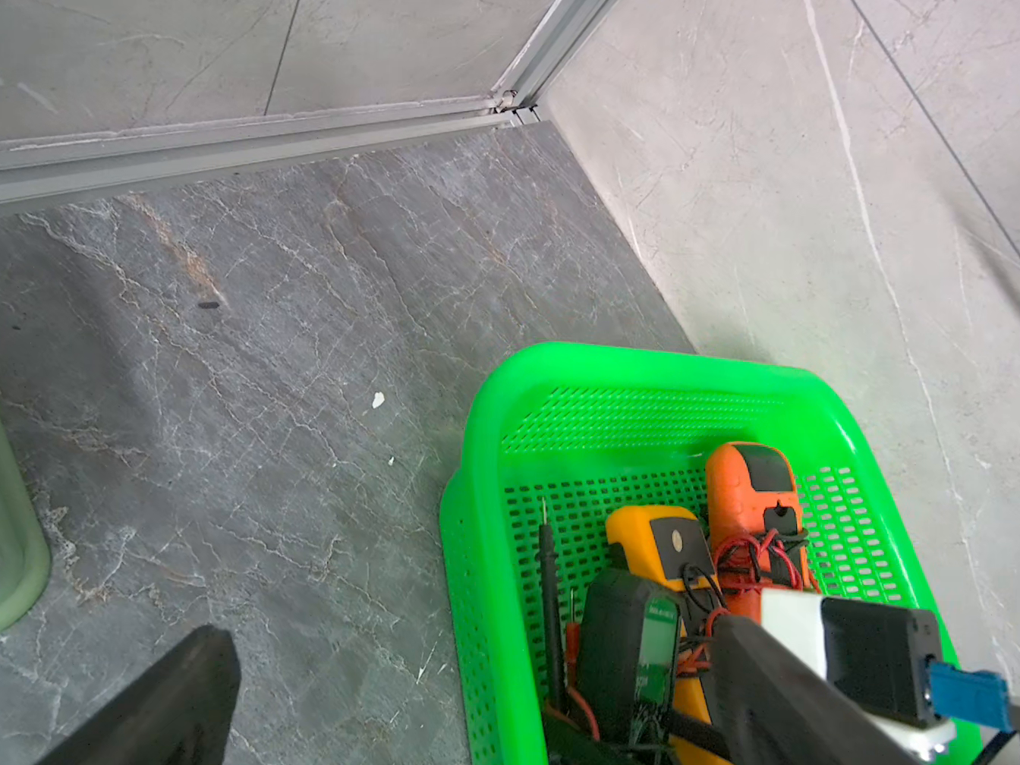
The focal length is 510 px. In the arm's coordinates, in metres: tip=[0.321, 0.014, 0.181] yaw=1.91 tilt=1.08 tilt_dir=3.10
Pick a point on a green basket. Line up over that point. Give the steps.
Green basket: at (594, 427)
Where the gripper would land: (252, 660)
Offset right in the image ≈ 0.164 m
Offset up in the image ≈ 0.115 m
Image right, in the arm's axes = (cos(yaw), sin(yaw)) = (cos(1.91), sin(1.91)) = (-0.333, 0.943)
Image up, in the arm's axes = (-sin(yaw), cos(yaw)) = (-0.943, -0.333)
Move = offset right × image right + offset up × image up = 0.164 × (-0.333, 0.943) + 0.115 × (-0.943, -0.333) = (-0.163, 0.116) m
Goal = tip + move = (0.321, 0.014) + (-0.163, 0.116) = (0.158, 0.130) m
Length of the move = √((-0.163)² + 0.116²) = 0.200 m
Lined up before moving (within 0.02 m)? 0.200 ≥ 0.02, so no
